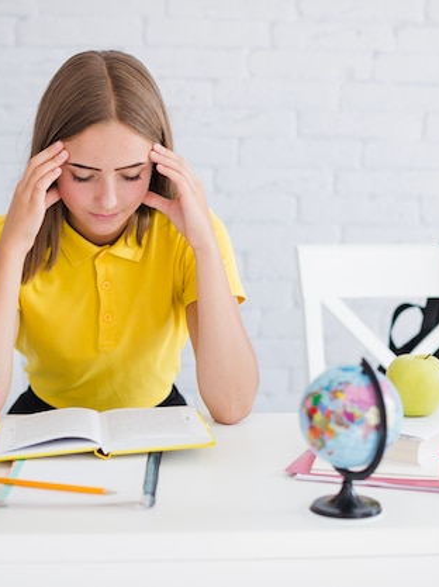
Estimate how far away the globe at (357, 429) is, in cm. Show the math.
Endpoints: (361, 359), (360, 519)
Actual span ≈ 15.3 cm
Apparent span = √((361 - 360)² + (519 - 359)²) = 160 px
Focal length ≈ 1030 px
Depth = focal length · actual span / apparent span = 1030 · 15.3 / 160 = 98.5 cm
